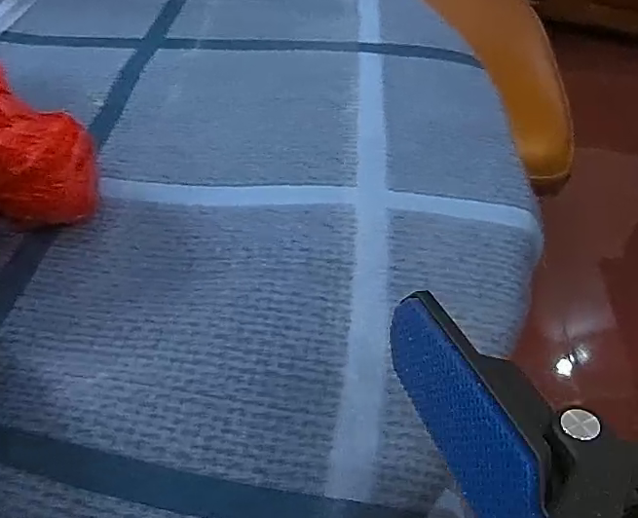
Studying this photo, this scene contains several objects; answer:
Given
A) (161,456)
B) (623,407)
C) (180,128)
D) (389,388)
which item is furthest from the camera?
(623,407)

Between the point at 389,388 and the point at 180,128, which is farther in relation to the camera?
the point at 180,128

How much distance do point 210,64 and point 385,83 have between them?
0.079m

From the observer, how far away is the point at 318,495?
0.424 ft

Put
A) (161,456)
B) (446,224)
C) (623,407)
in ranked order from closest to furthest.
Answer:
(161,456), (446,224), (623,407)

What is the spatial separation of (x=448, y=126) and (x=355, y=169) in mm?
49

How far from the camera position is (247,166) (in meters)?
0.208

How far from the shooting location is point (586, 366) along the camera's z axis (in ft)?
3.150

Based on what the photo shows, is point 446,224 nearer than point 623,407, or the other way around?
point 446,224

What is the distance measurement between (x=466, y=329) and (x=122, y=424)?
0.309 feet

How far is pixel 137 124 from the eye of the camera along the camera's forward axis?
0.222 meters

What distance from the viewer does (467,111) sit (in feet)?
0.781

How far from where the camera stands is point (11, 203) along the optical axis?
16.5 centimetres

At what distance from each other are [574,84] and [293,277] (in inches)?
65.22

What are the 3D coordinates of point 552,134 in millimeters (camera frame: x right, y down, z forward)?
(327, -148, 770)

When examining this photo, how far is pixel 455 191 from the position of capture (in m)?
0.204

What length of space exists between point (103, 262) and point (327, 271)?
2.63 inches

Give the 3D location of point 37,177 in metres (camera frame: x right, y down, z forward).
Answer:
(-0.082, -0.023, 0.162)

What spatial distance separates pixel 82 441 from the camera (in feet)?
0.418

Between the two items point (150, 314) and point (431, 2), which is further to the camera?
point (431, 2)

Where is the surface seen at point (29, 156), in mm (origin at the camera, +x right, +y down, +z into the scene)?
(-84, -29, 159)

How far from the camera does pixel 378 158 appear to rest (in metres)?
0.214

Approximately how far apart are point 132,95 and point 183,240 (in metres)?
0.090
